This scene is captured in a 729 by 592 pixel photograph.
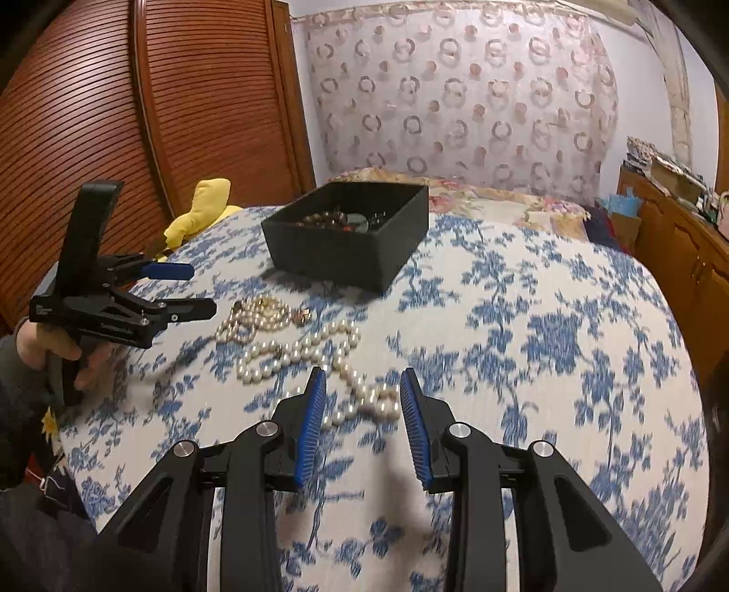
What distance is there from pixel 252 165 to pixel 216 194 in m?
0.518

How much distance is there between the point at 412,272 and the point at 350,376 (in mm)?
126

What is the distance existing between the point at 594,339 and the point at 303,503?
23.3 centimetres

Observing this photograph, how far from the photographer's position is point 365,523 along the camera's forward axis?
0.108 metres

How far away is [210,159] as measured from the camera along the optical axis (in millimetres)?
834

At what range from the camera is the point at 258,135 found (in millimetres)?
1013

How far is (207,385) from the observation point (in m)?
0.182

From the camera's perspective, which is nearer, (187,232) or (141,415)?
(141,415)

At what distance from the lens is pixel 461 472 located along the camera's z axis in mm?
63

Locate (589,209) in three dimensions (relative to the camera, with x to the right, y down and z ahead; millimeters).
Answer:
(1137, -491, 1000)

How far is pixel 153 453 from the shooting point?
0.137 meters

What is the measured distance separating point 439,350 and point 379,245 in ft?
0.288

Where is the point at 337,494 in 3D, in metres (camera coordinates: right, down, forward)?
(-0.013, 0.096, 0.121)

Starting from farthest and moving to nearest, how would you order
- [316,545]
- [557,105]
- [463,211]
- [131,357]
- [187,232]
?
[557,105] > [463,211] > [187,232] > [131,357] > [316,545]

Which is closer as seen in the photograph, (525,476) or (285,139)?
(525,476)

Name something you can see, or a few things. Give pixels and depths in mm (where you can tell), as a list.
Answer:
- slatted wooden door (137, 114)
- flowered bed (501, 201): 1096 mm

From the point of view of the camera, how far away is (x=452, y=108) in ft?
5.024

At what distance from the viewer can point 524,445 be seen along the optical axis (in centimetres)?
12.3
